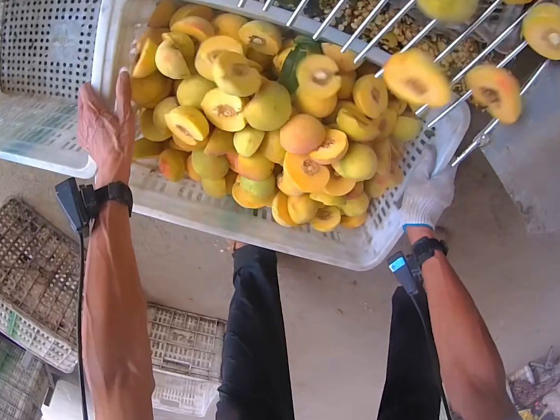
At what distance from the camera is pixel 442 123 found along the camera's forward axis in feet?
1.386

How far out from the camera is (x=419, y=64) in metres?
0.216

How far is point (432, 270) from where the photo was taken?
384 millimetres

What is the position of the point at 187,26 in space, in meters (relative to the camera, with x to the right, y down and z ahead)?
(-0.116, -0.244, 0.331)

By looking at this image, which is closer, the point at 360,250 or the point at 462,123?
the point at 462,123

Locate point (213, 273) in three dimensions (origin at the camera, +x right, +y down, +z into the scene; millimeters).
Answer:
(-212, 205, 938)

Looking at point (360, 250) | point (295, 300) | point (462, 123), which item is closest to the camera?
point (462, 123)

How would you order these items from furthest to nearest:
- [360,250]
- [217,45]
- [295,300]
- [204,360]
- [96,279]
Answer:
[295,300]
[204,360]
[360,250]
[217,45]
[96,279]

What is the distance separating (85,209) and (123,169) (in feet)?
0.259

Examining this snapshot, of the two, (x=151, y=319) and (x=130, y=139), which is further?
(x=151, y=319)

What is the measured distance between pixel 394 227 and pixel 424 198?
0.340 feet

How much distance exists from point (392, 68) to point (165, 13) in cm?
34.6

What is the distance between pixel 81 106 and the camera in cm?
32.7

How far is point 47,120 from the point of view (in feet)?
1.599

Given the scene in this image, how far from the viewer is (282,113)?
35.9 centimetres

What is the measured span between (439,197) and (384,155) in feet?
0.363

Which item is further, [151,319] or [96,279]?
[151,319]

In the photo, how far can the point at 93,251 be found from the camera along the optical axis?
0.921ft

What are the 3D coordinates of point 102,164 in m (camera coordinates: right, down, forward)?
(-0.228, -0.060, 0.341)

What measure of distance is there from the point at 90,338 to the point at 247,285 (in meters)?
0.466

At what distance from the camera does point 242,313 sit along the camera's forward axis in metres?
0.615

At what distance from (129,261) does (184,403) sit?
1185 mm

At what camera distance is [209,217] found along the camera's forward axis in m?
0.493
